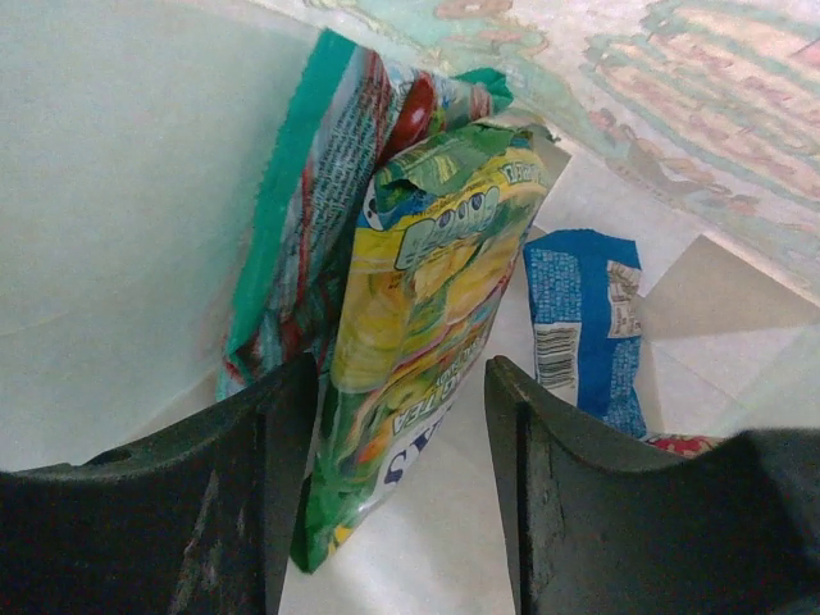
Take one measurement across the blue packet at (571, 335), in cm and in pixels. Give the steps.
Actual span ≈ 5.3 cm
Opposite edges: (533, 337), (642, 332)
Span in the image = √((642 − 533)² + (337 − 332)²) = 109 px
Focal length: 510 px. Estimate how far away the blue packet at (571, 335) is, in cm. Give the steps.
Depth = focal length × actual span ÷ span in the image = 510 × 5.3 ÷ 109 = 24.8 cm
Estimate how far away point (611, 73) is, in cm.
16.4
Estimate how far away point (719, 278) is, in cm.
22.8
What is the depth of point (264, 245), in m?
0.130
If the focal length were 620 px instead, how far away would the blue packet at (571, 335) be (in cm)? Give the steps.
Depth = focal length × actual span ÷ span in the image = 620 × 5.3 ÷ 109 = 30.1 cm
